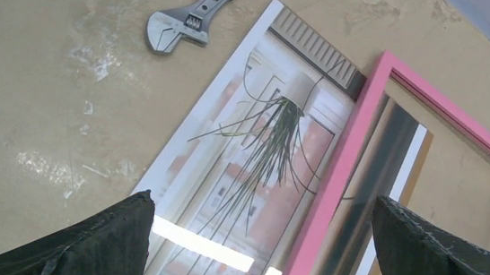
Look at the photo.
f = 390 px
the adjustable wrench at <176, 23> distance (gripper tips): 340 millimetres.
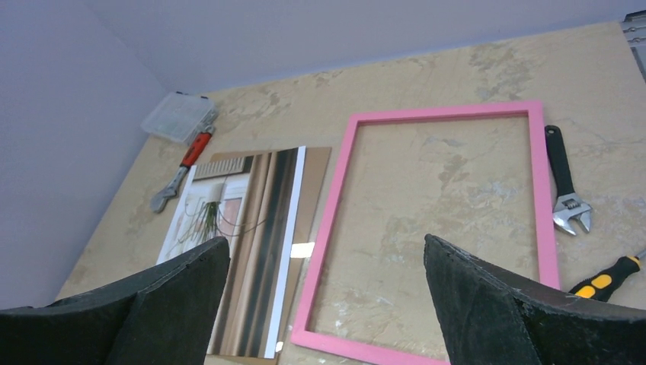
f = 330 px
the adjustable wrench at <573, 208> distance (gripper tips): 439 millimetres.
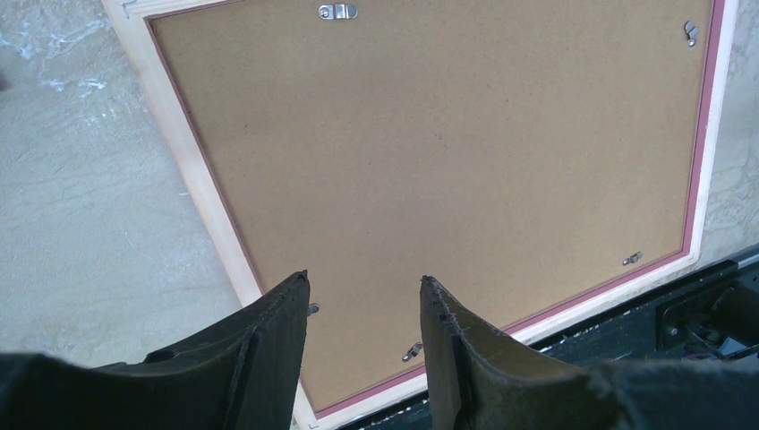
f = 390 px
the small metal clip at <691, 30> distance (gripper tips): 368 millimetres.
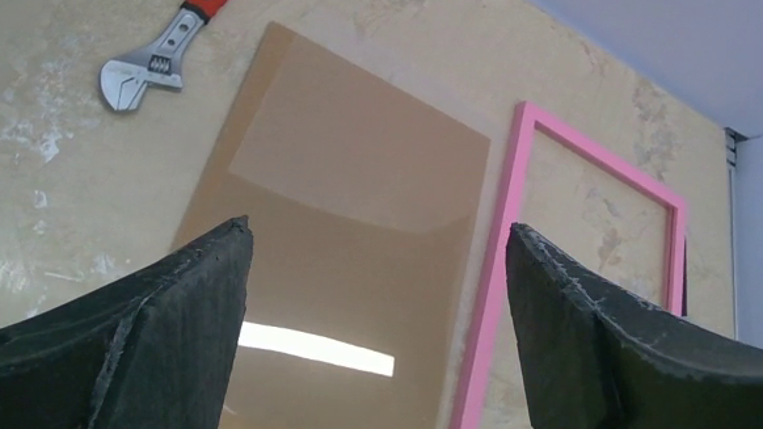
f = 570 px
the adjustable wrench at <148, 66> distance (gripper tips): 435 millimetres.
